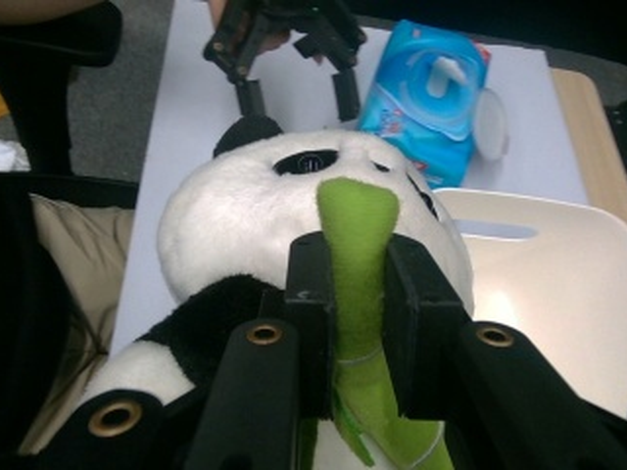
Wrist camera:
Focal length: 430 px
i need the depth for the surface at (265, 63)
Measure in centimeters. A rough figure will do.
Approx. 50 centimeters
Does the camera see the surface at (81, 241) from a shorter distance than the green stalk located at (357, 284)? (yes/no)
No
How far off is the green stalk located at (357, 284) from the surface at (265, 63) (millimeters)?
Approx. 462 millimeters
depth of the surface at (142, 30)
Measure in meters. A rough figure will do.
Approx. 1.37 meters
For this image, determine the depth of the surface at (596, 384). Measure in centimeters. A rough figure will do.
Approx. 33 centimeters
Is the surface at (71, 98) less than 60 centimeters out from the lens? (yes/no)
No
